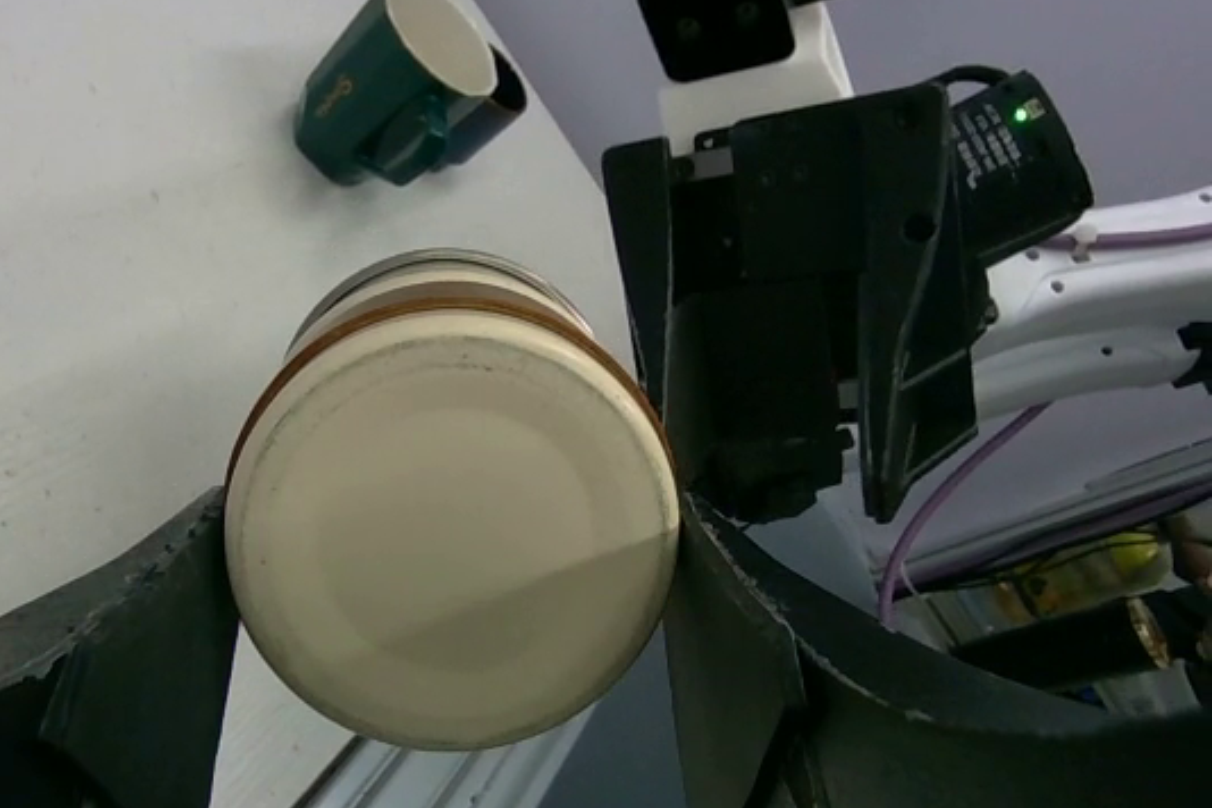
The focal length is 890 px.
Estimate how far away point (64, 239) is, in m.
0.402
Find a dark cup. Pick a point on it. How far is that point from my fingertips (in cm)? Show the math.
Where the fingertips would meet: at (451, 530), depth ≈ 14.8 cm
Dark cup: at (407, 71), depth ≈ 47.8 cm
Forward = object depth − fingertip depth = 47.8 − 14.8 = 33.0 cm
Right of the fingertips ≈ -4.2 cm
Down from the fingertips ≈ -19.3 cm
Distance = √(forward² + right² + down²) = √(33.0² + (-4.2)² + (-19.3)²) = 38.5 cm
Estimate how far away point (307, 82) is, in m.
0.535
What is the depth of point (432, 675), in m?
0.126
